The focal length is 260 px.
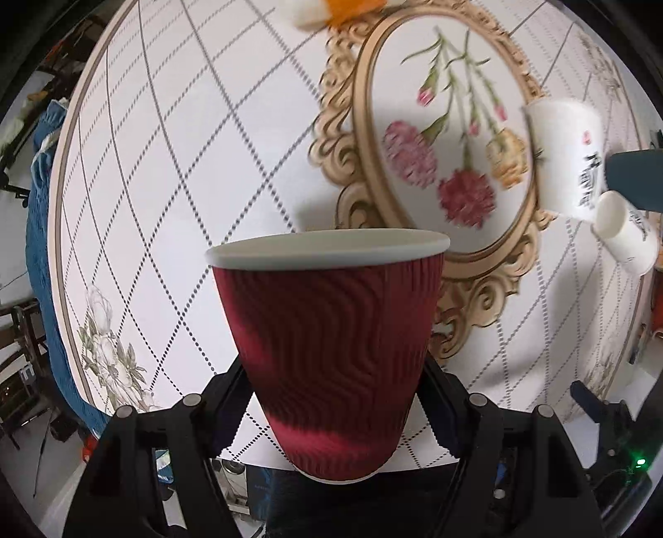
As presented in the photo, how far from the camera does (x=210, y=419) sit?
6.7cm

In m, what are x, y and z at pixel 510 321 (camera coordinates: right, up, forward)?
(0.159, -0.036, 0.186)

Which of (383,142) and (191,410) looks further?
(383,142)

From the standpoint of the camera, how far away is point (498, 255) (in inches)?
6.81

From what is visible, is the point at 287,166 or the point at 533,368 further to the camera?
the point at 533,368

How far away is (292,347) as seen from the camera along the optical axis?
64mm

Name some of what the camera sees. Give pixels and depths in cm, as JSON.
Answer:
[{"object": "dark red ribbed paper cup", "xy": [327, 343], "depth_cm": 6.3}]

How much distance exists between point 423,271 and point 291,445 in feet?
0.281

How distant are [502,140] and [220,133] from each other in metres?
0.224

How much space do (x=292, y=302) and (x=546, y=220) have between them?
23.7cm

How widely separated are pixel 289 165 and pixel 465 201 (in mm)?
131

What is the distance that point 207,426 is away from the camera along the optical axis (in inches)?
2.57

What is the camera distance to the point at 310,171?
0.529 feet

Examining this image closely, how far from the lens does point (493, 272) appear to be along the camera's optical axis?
17.6 cm

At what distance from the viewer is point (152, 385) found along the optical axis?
204mm

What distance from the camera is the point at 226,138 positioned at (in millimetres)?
154

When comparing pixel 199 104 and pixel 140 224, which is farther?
pixel 140 224

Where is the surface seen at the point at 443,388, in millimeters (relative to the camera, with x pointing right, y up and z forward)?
(40, -39, 80)
